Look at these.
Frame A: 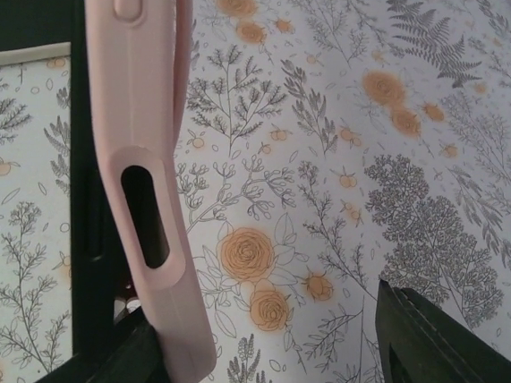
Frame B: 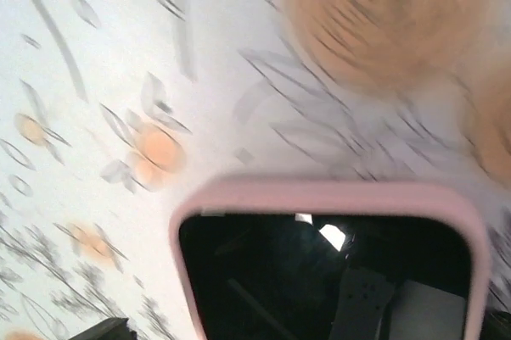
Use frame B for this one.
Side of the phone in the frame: right.
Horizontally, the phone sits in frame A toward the left.
